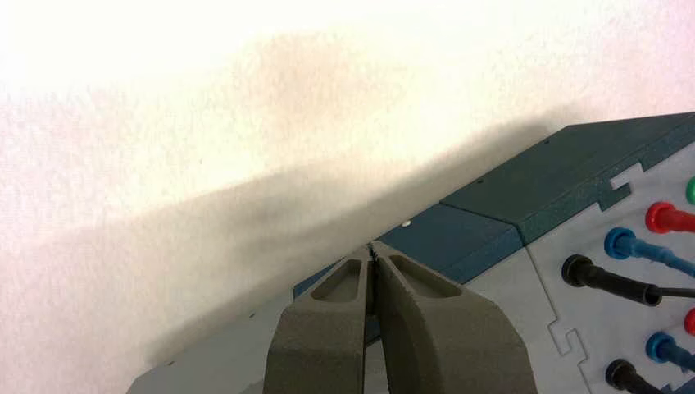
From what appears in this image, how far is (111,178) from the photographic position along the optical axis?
18.7 centimetres

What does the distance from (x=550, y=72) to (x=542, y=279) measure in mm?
153

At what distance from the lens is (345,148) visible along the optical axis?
208 mm

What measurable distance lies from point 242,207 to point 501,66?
0.179m

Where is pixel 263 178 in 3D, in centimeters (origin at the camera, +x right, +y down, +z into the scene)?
(-4.7, -1.1, 20.2)

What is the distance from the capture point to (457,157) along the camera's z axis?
0.222m

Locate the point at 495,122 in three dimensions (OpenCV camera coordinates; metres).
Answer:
(0.094, -0.048, 0.224)

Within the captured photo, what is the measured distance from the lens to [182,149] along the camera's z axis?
0.630 feet

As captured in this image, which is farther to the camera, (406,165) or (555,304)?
(406,165)

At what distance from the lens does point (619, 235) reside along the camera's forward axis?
0.141 metres

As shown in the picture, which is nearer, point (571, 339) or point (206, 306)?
point (571, 339)

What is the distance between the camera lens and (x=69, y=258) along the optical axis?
189mm

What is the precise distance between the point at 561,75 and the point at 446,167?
98 millimetres

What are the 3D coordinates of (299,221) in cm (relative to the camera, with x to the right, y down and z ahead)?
(-2.7, 1.3, 20.8)

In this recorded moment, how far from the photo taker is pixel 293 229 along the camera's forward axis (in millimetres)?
208

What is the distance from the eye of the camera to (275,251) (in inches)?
8.19

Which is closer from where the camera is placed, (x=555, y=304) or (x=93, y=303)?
(x=555, y=304)

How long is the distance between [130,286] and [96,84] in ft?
0.357

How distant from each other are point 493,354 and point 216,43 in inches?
7.55

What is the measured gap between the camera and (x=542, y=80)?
226mm
